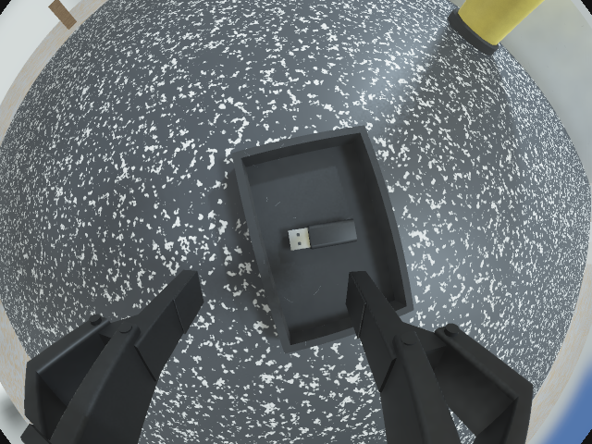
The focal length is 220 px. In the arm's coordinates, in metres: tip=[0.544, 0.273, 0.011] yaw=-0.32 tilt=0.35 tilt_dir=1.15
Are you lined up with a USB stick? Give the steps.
USB stick: at (323, 235)
Going straight down, the gripper lands at: (275, 275)
Error right in the picture ≈ 0.028 m
Error up in the picture ≈ 0.024 m
Picture right, in the arm's axes = (cos(yaw), sin(yaw)) = (cos(-0.32), sin(-0.32)) = (0.949, -0.315)
Picture up, in the arm's axes = (-sin(yaw), cos(yaw)) = (0.315, 0.949)
Move = error right * picture right + error up * picture up = 0.028 * (0.949, -0.315) + 0.024 * (0.315, 0.949) = (0.034, 0.014) m
Target = tip + move = (0.544, 0.273) + (0.034, 0.014) = (0.578, 0.287) m
Length of the move = sqrt(0.034^2 + 0.014^2) = 0.037 m
Lined up (within 0.02 m)? 0.037 >= 0.02, so no
